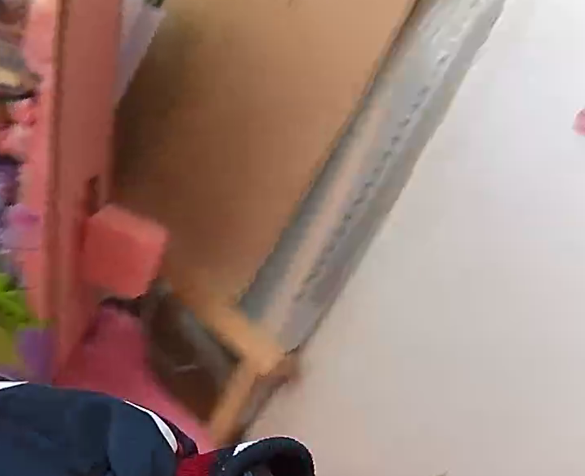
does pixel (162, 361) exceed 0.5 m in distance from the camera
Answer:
No
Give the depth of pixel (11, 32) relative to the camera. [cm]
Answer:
23.9
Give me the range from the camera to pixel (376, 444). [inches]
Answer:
11.1
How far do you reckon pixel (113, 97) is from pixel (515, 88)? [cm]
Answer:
21.0
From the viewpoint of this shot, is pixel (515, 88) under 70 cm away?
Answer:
Yes
